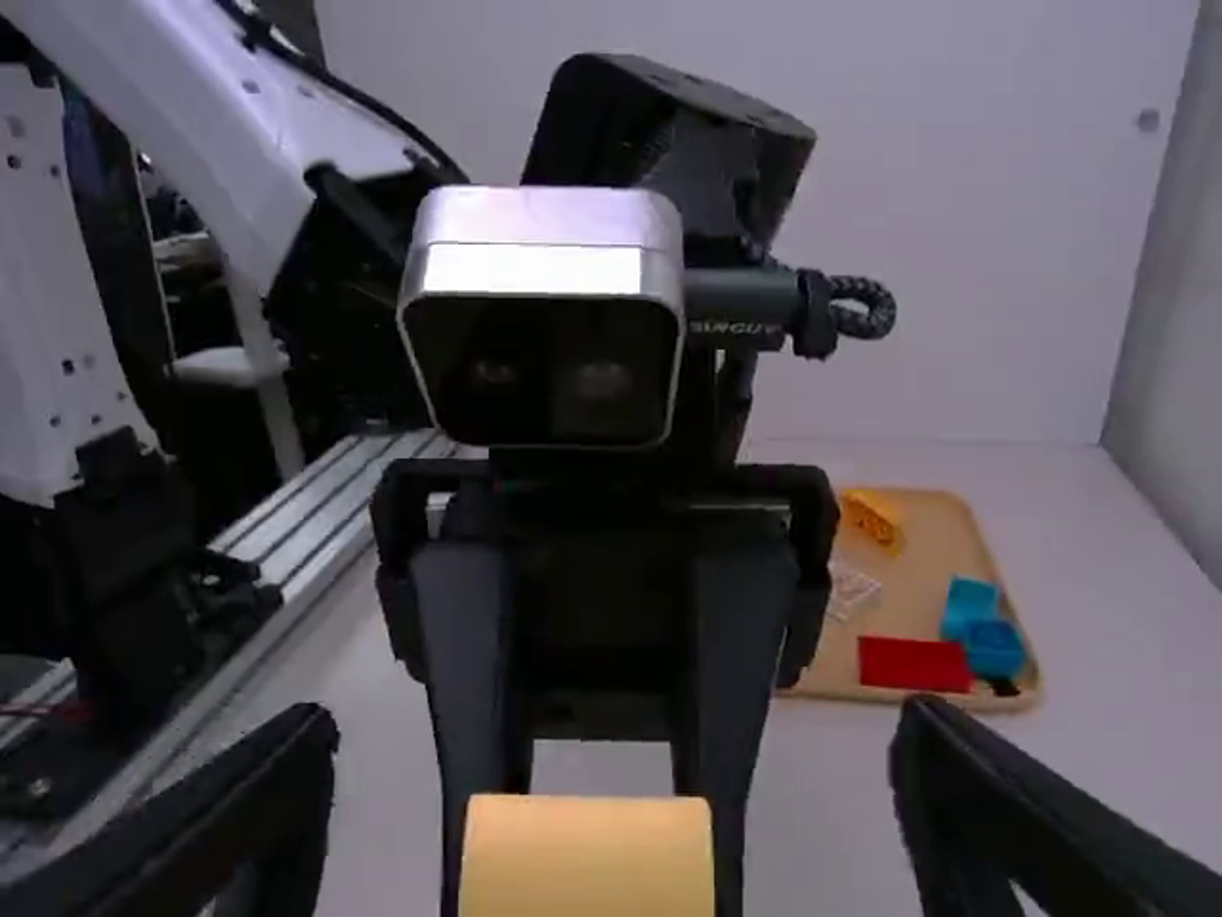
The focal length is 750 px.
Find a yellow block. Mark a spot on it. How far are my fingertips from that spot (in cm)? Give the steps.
Where the fingertips would meet: at (618, 742), depth ≈ 9.5 cm
Yellow block: at (589, 862), depth ≈ 9.2 cm
Ahead = object depth - fingertip depth = 9.2 - 9.5 = -0.3 cm
Right of the fingertips ≈ -0.4 cm
Down from the fingertips ≈ 1.4 cm
Straight-line distance = √(ahead² + right² + down²) = √((-0.3)² + (-0.4)² + 1.4²) = 1.5 cm
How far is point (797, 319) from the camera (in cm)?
12.1
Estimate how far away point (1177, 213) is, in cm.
64.9
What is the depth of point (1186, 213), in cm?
63.7
